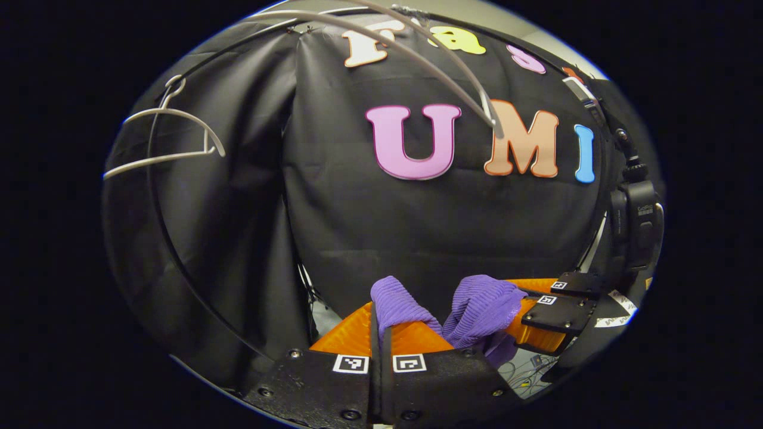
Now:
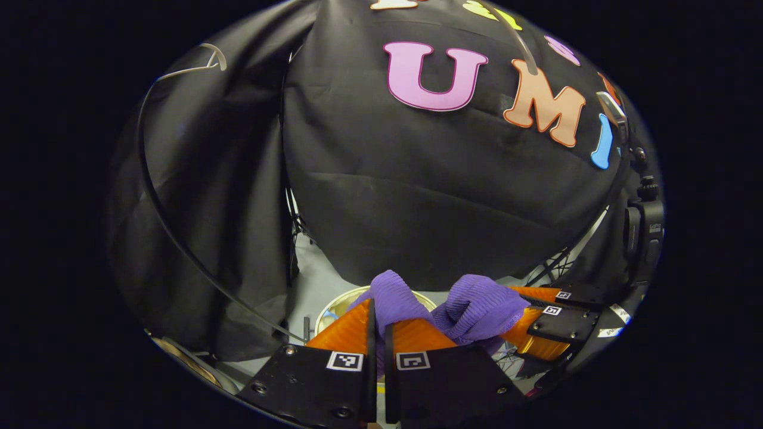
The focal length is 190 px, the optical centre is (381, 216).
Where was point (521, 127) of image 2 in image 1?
[503, 175]
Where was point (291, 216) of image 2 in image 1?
[306, 287]
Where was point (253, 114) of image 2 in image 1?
[259, 196]
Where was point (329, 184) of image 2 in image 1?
[338, 257]
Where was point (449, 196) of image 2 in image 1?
[449, 255]
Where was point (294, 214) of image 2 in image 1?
[309, 286]
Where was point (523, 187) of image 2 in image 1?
[517, 230]
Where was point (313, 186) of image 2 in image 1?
[324, 263]
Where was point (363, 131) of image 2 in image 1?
[362, 208]
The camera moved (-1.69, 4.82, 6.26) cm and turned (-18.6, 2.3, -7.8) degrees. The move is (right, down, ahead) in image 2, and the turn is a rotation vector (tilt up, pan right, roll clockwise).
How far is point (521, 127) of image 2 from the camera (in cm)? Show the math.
In image 1: (503, 175)
Lens distortion: too large to triangulate
Depth by eye ≈ 38.4 cm
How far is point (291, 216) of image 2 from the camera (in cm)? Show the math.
In image 1: (306, 287)
Lens distortion: too large to triangulate
Depth by eye ≈ 70.6 cm
